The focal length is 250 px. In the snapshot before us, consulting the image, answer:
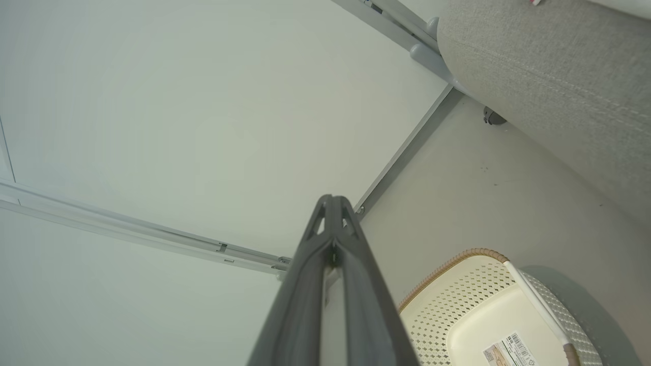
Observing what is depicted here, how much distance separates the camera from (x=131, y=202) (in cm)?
91.2

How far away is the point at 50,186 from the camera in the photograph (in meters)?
0.84

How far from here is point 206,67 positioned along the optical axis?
66.8 centimetres

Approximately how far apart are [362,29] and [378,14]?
0.165 ft

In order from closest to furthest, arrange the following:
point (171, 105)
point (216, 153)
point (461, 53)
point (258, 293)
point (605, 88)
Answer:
point (605, 88), point (461, 53), point (171, 105), point (216, 153), point (258, 293)

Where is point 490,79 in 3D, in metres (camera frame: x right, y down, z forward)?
(0.202, -0.125, 0.301)

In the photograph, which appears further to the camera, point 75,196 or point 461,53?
point 75,196

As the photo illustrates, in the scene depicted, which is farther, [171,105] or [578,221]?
[171,105]

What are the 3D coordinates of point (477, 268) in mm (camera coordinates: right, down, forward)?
(267, 153, 433)

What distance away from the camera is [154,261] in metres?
0.86

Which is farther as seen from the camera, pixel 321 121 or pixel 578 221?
pixel 321 121

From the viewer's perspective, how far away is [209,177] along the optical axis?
34.26 inches

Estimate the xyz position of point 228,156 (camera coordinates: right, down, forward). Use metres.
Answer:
(-0.320, -0.082, 0.829)

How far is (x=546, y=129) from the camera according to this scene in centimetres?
24.2

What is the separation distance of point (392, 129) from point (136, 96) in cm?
76.6

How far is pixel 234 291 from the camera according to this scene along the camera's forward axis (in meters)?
0.91

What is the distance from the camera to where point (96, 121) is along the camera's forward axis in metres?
0.72

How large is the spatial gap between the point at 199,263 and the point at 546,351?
0.98m

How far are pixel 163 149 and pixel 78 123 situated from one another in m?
0.24

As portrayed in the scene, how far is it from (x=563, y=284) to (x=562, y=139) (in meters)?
0.33

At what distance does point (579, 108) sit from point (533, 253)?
0.38 metres

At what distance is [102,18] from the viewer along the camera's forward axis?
0.58 meters

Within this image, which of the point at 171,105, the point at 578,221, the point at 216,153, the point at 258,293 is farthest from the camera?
the point at 258,293
